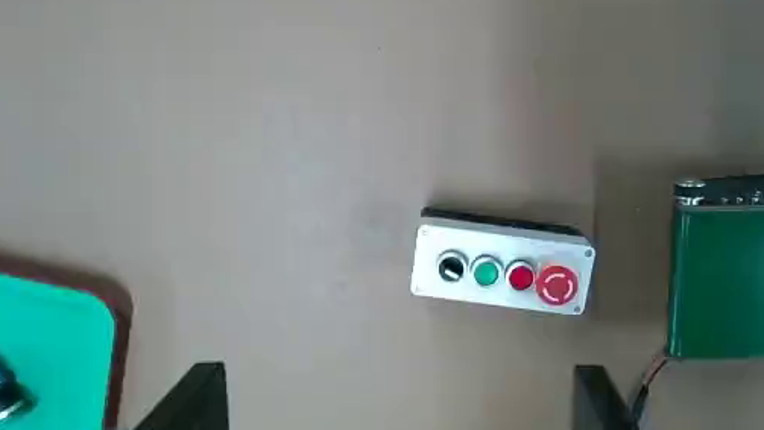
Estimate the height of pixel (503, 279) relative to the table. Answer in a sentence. Pixel (503, 279) is 76 mm above the table.
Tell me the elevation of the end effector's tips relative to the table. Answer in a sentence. The fingertips are 461 mm off the table.
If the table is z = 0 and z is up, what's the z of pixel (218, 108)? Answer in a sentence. Relative to the table, the height of pixel (218, 108) is 0 mm.
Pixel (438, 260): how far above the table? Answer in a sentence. Measured up from the table, pixel (438, 260) is at 72 mm.
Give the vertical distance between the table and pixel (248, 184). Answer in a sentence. Measured up from the table, pixel (248, 184) is at 0 mm.
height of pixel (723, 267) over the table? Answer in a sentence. Pixel (723, 267) is 65 mm above the table.
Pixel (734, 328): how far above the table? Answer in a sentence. Measured up from the table, pixel (734, 328) is at 67 mm.
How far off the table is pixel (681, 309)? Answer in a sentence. Measured up from the table, pixel (681, 309) is at 65 mm.
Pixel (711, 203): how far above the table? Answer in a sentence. Measured up from the table, pixel (711, 203) is at 59 mm.
